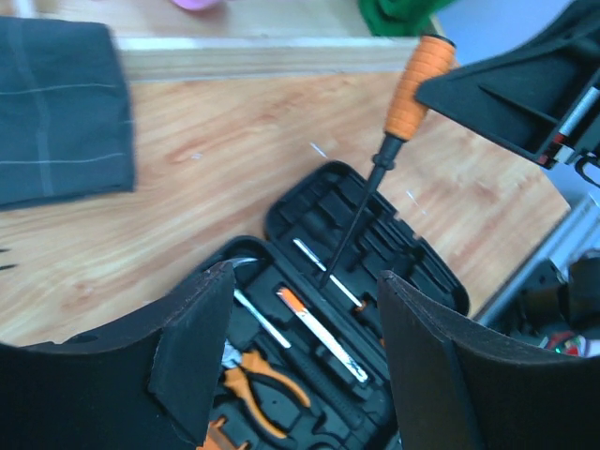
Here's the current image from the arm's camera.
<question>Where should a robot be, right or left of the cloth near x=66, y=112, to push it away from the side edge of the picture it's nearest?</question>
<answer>left</answer>
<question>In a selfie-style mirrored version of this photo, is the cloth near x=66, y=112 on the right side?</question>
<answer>yes</answer>
